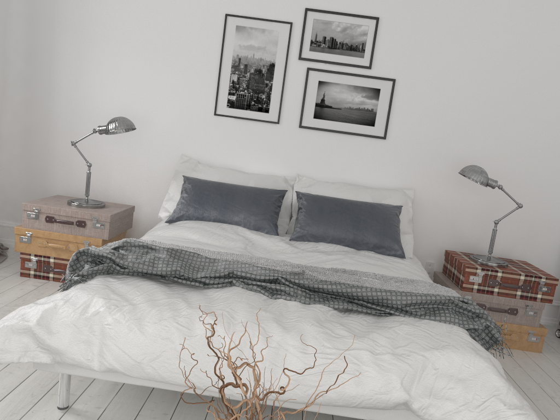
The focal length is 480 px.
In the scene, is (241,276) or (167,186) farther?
(167,186)

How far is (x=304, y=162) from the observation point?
13.3 ft

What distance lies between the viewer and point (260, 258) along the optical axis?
108 inches

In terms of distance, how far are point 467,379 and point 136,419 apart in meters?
1.36

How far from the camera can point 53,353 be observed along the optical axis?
1.87 meters

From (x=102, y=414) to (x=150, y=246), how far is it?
0.80 m

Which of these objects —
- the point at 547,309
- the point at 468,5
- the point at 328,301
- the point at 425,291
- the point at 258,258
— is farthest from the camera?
the point at 547,309

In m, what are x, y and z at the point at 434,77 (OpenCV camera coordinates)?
(1.25, -1.06, 3.91)

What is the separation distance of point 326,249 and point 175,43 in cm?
210

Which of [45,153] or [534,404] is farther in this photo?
[45,153]

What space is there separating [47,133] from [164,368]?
3028 mm

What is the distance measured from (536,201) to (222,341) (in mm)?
3213

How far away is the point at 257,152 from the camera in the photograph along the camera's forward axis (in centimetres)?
406

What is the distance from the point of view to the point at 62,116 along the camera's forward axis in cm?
409

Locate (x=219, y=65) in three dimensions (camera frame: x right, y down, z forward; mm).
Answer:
(-500, -1181, 3974)

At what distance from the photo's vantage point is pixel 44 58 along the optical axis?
4031mm

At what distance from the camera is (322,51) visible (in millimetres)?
3910

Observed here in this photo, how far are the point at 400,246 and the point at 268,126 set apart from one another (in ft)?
4.83

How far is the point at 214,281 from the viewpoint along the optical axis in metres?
2.30

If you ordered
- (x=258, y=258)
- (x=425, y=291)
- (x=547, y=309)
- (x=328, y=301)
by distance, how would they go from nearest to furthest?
(x=328, y=301) → (x=425, y=291) → (x=258, y=258) → (x=547, y=309)

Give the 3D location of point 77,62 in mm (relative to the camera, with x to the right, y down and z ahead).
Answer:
(-1680, -1222, 4022)

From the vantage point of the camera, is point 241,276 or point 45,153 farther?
point 45,153

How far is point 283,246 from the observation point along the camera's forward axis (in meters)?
3.26
